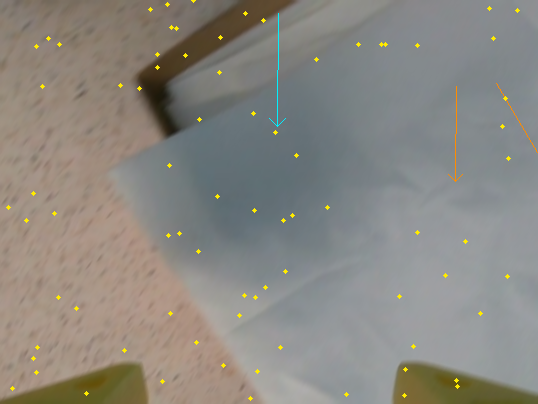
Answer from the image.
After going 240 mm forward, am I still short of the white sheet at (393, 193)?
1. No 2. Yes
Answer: 1. No
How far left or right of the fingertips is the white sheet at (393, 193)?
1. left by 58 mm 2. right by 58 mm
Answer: 2. right by 58 mm
